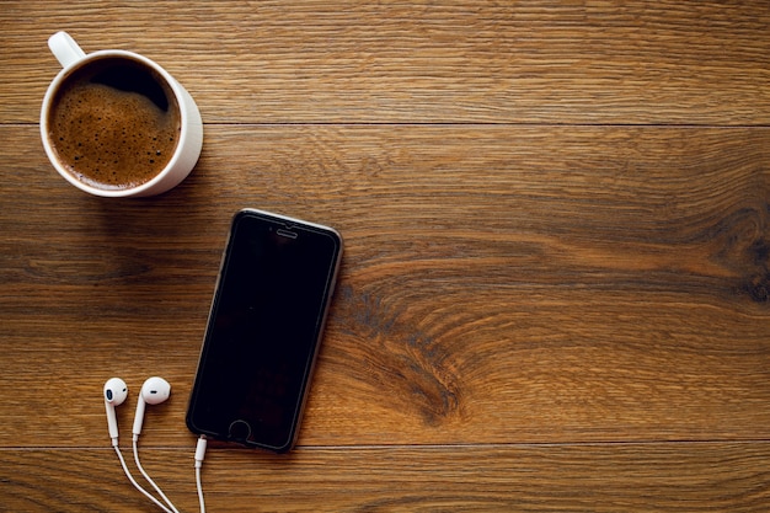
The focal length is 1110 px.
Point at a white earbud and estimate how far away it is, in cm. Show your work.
Position in the image: (112, 401)
Edges: (112, 443), (116, 378)
Size in the image = sqrt((116 - 112)**2 + (443 - 378)**2) = 65 px
Real size ~ 3.9 cm
Distance = focal length * real size / size in the image = 1110 * 3.9 / 65 = 66.6 cm
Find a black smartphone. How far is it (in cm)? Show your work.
Position in the image: (265, 330)
Edges: (238, 441), (292, 219)
Size in the image = sqrt((292 - 238)**2 + (441 - 219)**2) = 228 px
Real size ~ 13.7 cm
Distance = focal length * real size / size in the image = 1110 * 13.7 / 228 = 66.7 cm
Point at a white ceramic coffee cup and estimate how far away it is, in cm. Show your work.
Position in the image: (186, 122)
Edges: (48, 46), (190, 171)
Size in the image = sqrt((190 - 48)**2 + (171 - 46)**2) = 189 px
Real size ~ 10.7 cm
Distance = focal length * real size / size in the image = 1110 * 10.7 / 189 = 62.8 cm
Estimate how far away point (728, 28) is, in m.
0.676
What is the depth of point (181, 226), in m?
0.669
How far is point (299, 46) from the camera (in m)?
0.668
